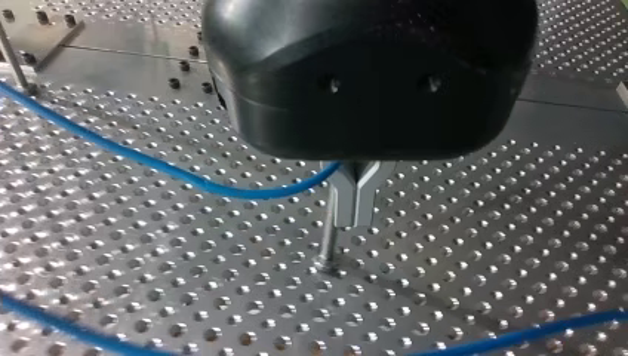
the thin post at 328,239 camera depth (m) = 0.275
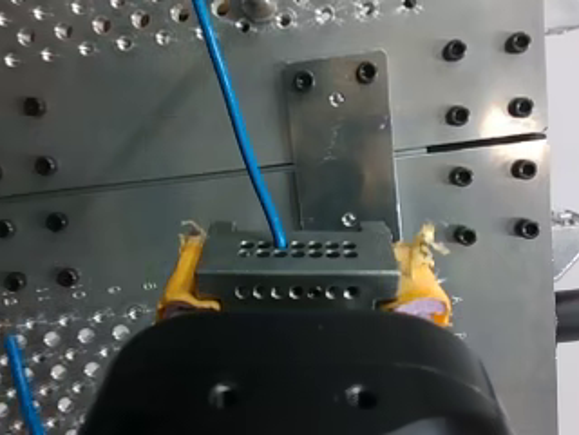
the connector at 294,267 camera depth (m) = 0.118
